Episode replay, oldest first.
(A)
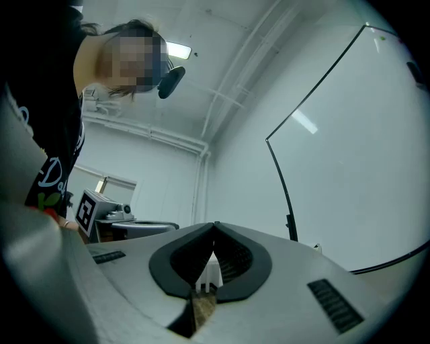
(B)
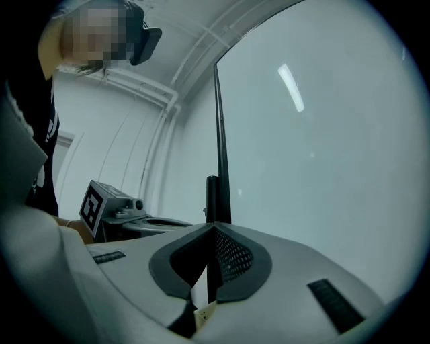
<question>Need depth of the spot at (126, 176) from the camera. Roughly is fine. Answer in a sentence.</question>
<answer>Seen from the camera, the spot at (126, 176) lies at a depth of 89 centimetres.</answer>
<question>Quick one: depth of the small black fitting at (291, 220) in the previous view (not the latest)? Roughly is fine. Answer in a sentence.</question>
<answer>In camera coordinates, the small black fitting at (291, 220) in the previous view (not the latest) has a depth of 37 centimetres.</answer>
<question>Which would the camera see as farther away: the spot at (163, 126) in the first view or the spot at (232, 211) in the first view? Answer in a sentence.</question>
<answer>Out of the spot at (163, 126) in the first view and the spot at (232, 211) in the first view, the one further from the camera is the spot at (163, 126) in the first view.</answer>
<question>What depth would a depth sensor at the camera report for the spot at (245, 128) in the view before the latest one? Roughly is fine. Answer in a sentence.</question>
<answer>Seen from the camera, the spot at (245, 128) in the view before the latest one lies at a depth of 142 centimetres.</answer>
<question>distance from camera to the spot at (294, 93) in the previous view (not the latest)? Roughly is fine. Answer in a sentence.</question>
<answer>From the lens, the spot at (294, 93) in the previous view (not the latest) is about 70 centimetres away.</answer>
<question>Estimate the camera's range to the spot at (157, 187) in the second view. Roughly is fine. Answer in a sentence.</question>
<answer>The distance between the lens and the spot at (157, 187) in the second view is 104 centimetres.</answer>
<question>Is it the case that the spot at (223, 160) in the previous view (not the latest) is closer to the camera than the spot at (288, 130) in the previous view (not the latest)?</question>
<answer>no</answer>
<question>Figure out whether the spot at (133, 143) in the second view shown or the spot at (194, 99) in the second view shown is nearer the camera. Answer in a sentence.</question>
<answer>Of the spot at (194, 99) in the second view shown and the spot at (133, 143) in the second view shown, the lower depth value goes to the spot at (133, 143) in the second view shown.</answer>
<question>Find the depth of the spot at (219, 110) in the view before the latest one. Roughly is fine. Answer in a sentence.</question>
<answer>The z-distance from the camera to the spot at (219, 110) in the view before the latest one is 176 centimetres.</answer>
